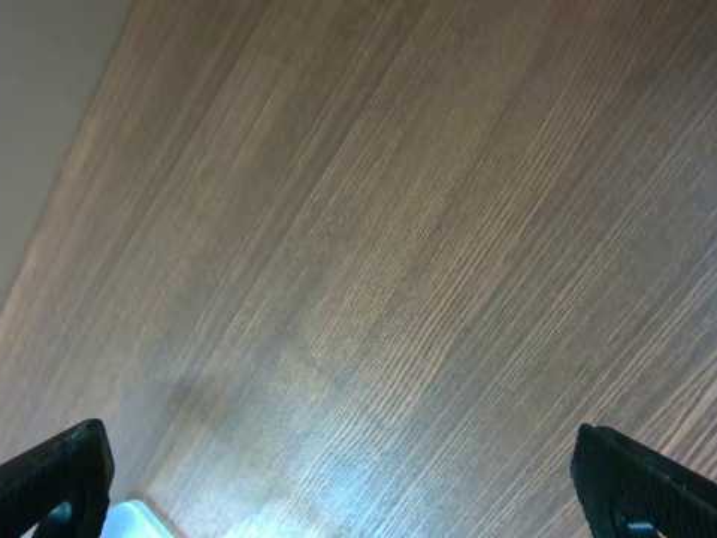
Could you work out the distance between point (50, 302) and point (602, 399)?
a. 462 mm
b. 985 mm
c. 217 mm
d. 102 mm
Answer: a
So how far away from us is point (29, 90) in this picture?
a. 401 mm
b. 849 mm
Answer: a
Is the camera more than 1000 mm away from point (15, 296)?
a. No
b. Yes
Answer: a
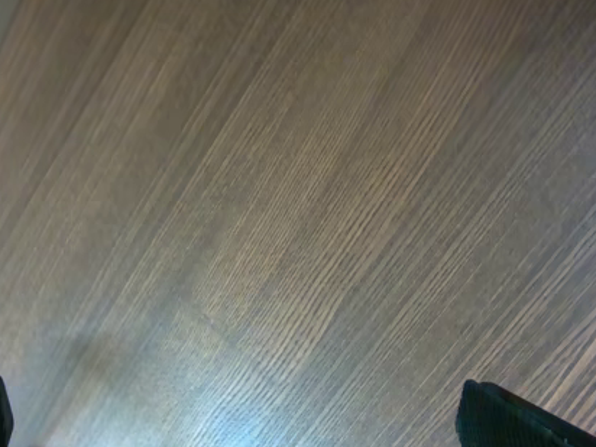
Could you work out the distance between point (145, 96) and point (287, 401)?
a. 252 mm
b. 383 mm
c. 582 mm
d. 885 mm
Answer: a
So how far away from us is point (145, 349) in this picture?
a. 347 mm
b. 614 mm
Answer: a
Is the camera more than 200 mm away from point (577, 164)?
a. Yes
b. No
Answer: a
